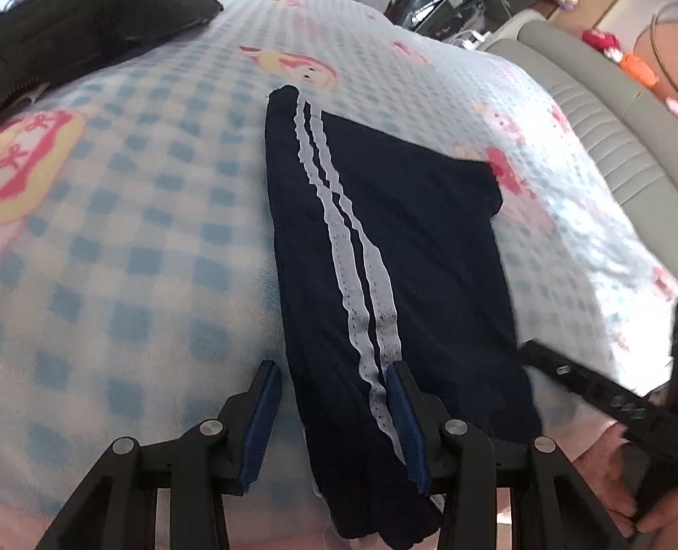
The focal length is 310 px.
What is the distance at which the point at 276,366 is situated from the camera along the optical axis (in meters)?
0.106

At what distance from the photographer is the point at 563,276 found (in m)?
0.274

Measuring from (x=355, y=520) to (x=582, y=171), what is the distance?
0.871 meters

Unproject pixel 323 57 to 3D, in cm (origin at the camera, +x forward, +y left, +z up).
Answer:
(35.7, 1.9, 31.2)

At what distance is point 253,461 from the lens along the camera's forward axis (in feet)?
0.227

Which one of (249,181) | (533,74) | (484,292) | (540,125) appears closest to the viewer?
(249,181)

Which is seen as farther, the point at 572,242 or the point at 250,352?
the point at 572,242

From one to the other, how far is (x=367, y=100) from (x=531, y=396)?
0.332 metres

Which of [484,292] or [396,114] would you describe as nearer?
[484,292]

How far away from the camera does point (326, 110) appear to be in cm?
24.7

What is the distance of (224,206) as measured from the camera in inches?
5.71

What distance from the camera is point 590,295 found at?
280 millimetres

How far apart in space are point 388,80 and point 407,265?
14.88 inches

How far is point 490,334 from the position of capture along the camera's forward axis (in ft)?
0.548

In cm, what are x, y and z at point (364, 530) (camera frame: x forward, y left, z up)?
(8.4, -1.0, -9.5)

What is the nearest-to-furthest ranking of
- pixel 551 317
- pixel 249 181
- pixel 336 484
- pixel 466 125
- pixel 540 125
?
1. pixel 336 484
2. pixel 249 181
3. pixel 551 317
4. pixel 466 125
5. pixel 540 125

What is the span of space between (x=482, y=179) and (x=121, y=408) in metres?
0.309

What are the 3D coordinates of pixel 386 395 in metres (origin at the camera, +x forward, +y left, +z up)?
(0.110, -0.018, -0.046)

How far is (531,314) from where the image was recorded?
0.212 meters

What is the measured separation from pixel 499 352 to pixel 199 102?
262mm

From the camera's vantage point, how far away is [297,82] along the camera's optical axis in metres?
0.266

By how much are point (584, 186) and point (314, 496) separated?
80.9 cm

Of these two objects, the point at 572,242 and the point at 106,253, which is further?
the point at 572,242
